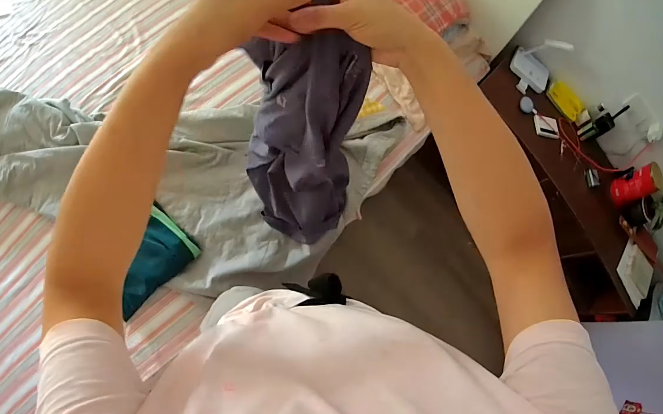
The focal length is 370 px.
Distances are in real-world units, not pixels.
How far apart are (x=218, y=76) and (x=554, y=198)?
110.7 cm

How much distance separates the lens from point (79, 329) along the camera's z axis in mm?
195

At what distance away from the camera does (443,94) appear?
0.29m

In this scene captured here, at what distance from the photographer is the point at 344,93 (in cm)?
36.7

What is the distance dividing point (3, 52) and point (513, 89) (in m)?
1.81

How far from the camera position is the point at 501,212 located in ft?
0.97

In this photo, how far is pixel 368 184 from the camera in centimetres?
94.7

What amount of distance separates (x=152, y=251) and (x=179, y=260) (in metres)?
0.07

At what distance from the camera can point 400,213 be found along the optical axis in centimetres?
145.2

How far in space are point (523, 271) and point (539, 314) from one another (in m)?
0.04

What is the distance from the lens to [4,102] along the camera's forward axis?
70.1 cm

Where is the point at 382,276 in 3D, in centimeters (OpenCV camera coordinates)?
(20.4, 27.0, 140.4)

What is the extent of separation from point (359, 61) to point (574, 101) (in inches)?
44.04

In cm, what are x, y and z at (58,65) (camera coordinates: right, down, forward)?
(-85.9, -47.4, 86.7)

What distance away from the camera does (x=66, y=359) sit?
0.574ft

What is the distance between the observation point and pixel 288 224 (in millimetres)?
833

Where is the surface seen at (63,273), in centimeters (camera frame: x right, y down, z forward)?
(-19.2, 5.0, 20.9)
